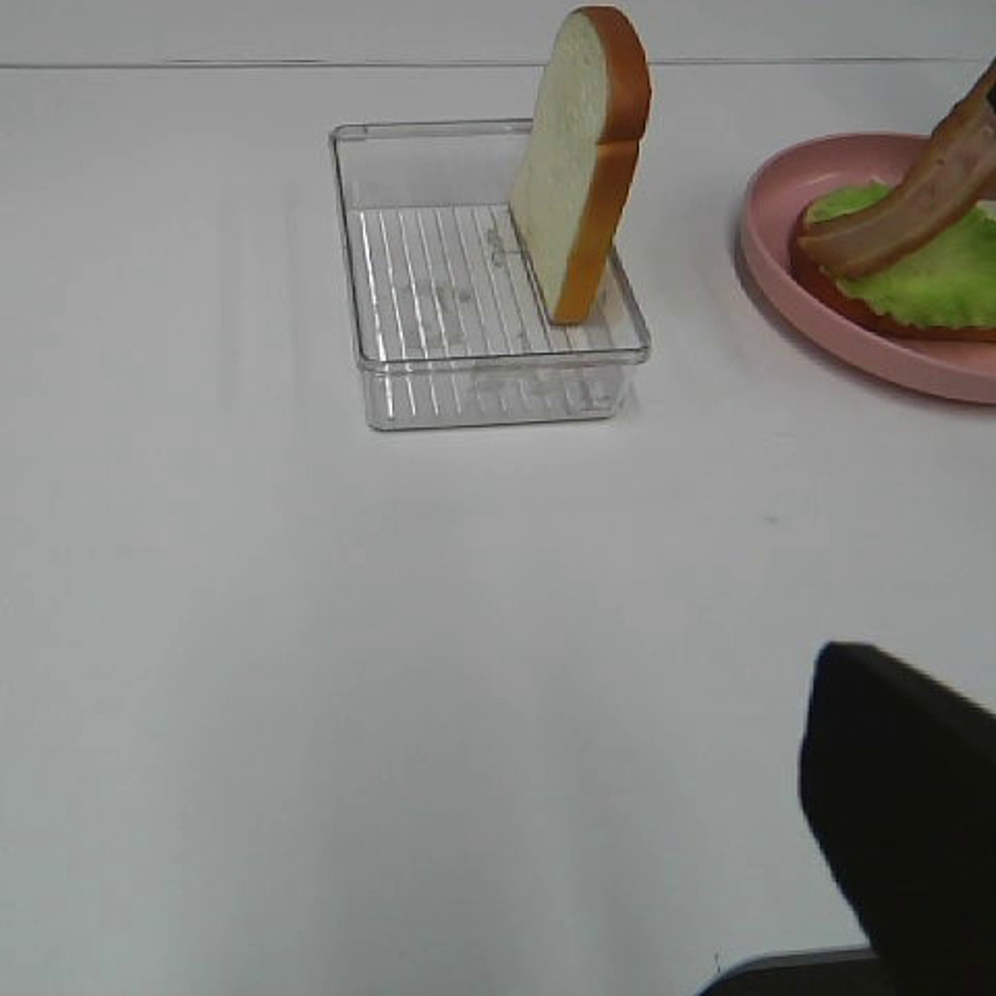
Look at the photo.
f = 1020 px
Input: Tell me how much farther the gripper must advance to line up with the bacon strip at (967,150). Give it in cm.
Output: 36.6 cm
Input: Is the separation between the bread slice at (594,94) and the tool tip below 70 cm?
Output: yes
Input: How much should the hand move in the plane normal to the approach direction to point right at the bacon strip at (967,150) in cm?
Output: 25.7 cm right / 3.5 cm up
